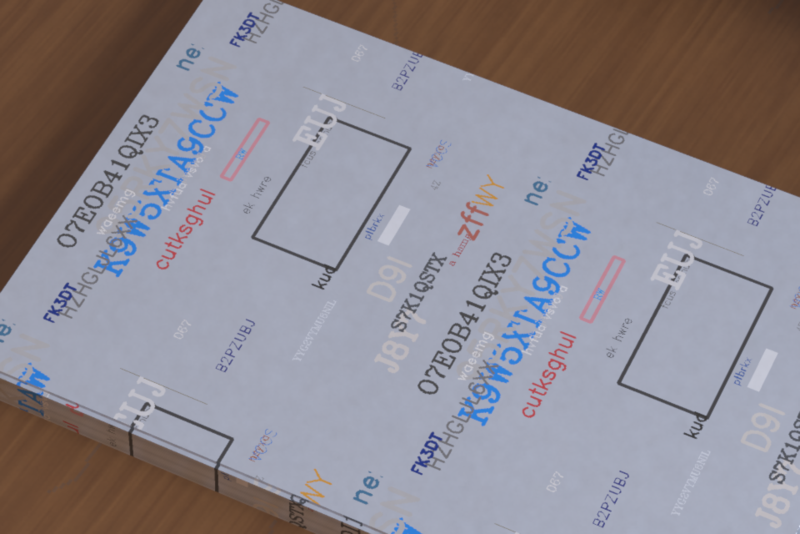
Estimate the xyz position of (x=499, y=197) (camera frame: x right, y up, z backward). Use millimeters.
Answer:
(22, 15, -677)

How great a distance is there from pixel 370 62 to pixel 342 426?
10.1cm

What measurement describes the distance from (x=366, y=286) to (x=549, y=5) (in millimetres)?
102

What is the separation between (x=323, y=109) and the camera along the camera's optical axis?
69.1cm

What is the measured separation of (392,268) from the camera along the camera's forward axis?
26.18 inches

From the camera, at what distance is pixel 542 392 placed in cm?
64.6

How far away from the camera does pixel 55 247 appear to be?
0.666 m

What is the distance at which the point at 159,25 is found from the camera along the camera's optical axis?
718 millimetres

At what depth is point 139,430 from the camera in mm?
638

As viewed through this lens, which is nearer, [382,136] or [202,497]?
[202,497]

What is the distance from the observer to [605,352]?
0.653m

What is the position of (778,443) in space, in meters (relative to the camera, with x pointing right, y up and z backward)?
(0.080, -0.037, -0.640)

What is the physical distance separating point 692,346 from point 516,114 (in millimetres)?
73

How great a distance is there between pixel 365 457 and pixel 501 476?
0.029 meters

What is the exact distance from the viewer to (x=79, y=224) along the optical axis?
0.670m

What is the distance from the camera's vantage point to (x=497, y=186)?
679mm

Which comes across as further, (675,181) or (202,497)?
(675,181)

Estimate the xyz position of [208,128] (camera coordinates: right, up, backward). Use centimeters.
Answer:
(-4.3, 3.1, -68.7)
